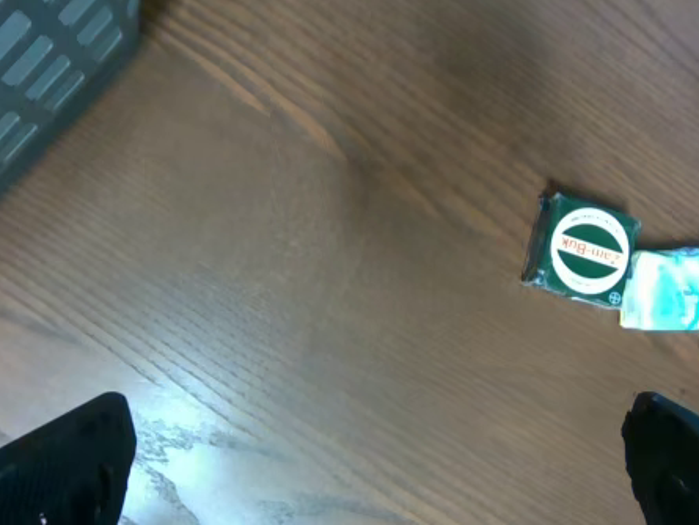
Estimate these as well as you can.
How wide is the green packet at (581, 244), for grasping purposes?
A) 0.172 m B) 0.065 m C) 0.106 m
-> B
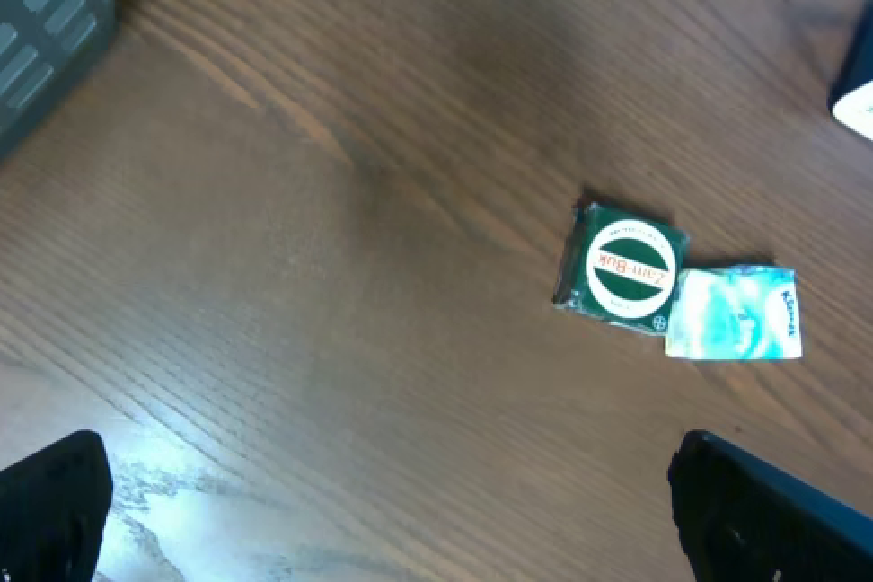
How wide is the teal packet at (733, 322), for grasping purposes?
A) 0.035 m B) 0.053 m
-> B
